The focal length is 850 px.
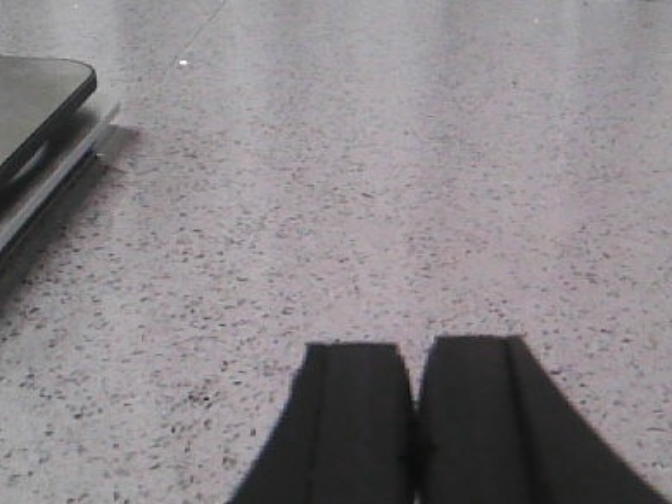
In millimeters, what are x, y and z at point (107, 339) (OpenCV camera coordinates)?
(-69, 26, 271)

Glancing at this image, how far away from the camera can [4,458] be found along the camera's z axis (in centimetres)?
22.9

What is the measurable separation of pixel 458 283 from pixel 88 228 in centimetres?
14.1

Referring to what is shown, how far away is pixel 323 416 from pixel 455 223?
0.25 metres

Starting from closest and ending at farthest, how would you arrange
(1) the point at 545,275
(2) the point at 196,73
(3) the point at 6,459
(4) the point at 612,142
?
(3) the point at 6,459 → (1) the point at 545,275 → (4) the point at 612,142 → (2) the point at 196,73

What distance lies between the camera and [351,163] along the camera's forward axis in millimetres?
383

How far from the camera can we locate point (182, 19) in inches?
22.80

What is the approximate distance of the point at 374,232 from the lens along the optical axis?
329 mm

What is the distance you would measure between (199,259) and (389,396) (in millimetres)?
223

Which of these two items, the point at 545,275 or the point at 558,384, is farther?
the point at 545,275

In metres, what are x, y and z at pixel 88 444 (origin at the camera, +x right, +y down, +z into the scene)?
(-0.064, 0.049, 0.233)

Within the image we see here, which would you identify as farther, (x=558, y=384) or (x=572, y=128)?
(x=572, y=128)

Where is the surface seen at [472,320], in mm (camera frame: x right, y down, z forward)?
(45, 22, 279)

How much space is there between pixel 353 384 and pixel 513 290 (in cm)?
20.4

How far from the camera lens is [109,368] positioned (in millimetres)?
259

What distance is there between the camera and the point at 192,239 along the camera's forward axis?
323 mm

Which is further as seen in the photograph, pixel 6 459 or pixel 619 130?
pixel 619 130

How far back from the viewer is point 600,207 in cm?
34.7

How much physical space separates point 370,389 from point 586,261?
0.761ft

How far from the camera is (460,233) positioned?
328mm

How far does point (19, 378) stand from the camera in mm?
255

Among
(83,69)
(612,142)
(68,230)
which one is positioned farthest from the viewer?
(612,142)
